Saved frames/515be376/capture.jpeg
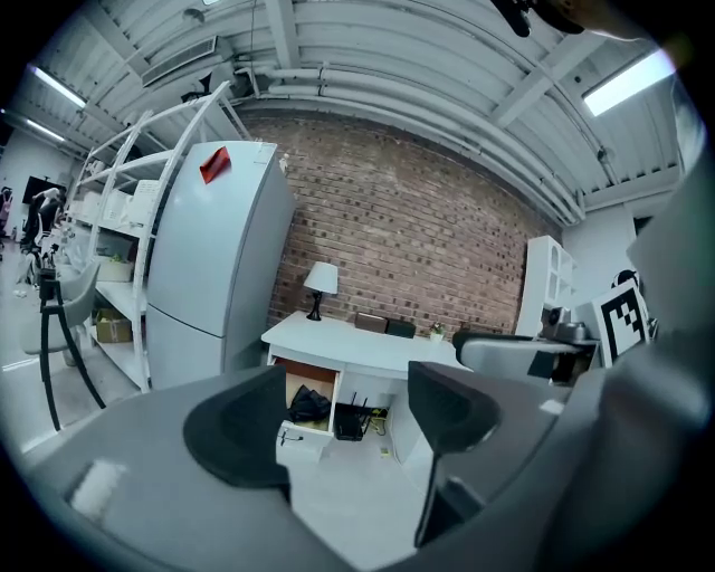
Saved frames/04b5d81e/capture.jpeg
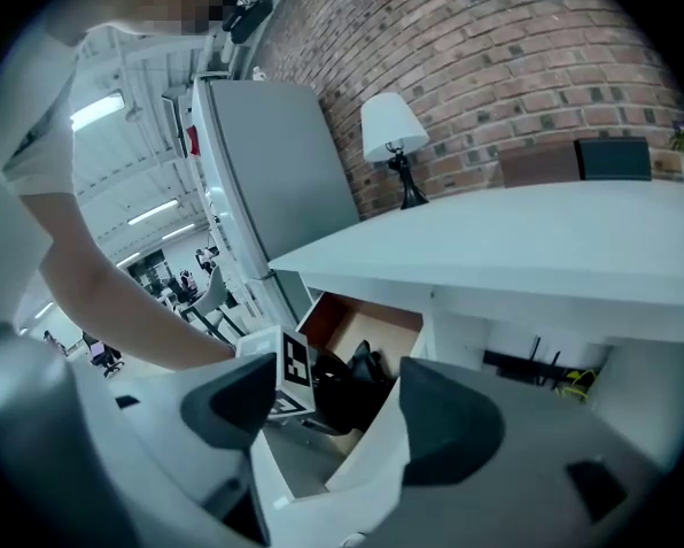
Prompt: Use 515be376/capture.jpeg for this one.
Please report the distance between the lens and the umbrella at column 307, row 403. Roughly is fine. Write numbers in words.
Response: Fifty-six centimetres

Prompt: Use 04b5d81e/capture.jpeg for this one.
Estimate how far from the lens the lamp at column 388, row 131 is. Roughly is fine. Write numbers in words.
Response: Thirty-nine centimetres

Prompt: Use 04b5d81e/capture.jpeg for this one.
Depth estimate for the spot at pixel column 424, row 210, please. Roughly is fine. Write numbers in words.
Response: Thirty-nine centimetres

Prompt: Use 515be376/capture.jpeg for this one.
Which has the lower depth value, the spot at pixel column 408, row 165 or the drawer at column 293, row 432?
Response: The drawer at column 293, row 432

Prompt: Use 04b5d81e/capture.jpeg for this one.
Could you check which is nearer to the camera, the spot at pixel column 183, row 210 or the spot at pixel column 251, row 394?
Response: The spot at pixel column 251, row 394

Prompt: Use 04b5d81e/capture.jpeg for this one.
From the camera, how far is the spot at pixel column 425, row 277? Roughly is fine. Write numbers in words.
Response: Twelve centimetres

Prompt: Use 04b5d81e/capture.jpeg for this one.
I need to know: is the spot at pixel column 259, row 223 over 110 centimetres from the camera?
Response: Nope

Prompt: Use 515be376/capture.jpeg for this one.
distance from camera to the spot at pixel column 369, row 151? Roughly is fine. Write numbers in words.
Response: One hundred twenty-five centimetres

